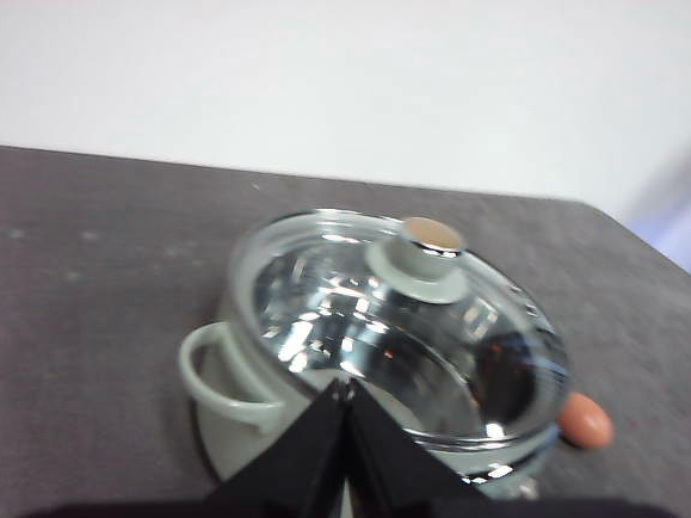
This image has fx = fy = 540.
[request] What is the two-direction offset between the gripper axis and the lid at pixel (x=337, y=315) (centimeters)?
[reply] left: 0.6, down: 11.0
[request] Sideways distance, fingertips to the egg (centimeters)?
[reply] right: 22.0
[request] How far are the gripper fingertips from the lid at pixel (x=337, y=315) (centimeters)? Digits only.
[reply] 32.2
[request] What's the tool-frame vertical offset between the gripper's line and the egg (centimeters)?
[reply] down: 21.8
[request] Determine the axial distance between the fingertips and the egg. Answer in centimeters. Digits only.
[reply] 30.5
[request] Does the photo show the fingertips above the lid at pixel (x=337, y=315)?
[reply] no
